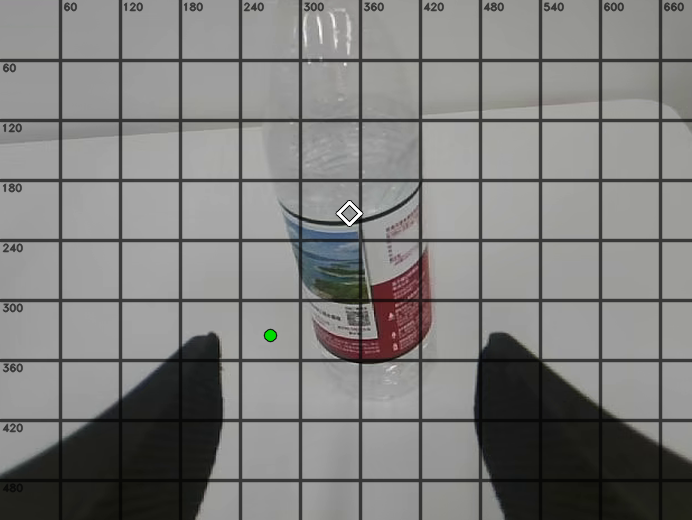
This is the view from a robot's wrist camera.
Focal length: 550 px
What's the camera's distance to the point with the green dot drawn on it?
~343 millimetres.
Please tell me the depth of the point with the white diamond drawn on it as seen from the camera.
~210 millimetres.
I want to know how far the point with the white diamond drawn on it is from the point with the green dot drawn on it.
~155 millimetres.
